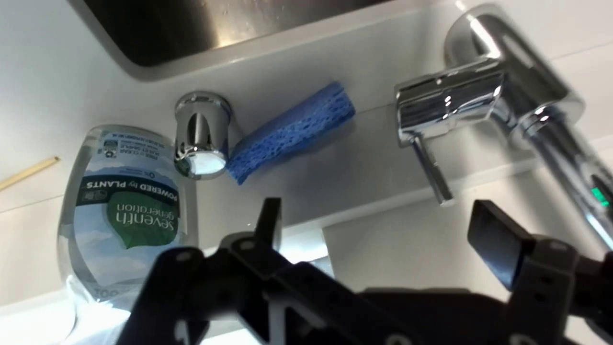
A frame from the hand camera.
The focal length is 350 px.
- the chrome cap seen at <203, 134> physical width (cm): 4.0
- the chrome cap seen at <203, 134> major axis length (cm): 7.3
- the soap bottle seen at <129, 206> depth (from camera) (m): 0.259
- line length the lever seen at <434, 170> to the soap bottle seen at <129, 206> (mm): 221
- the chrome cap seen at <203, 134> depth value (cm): 27.4
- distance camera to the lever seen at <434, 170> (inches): 9.6
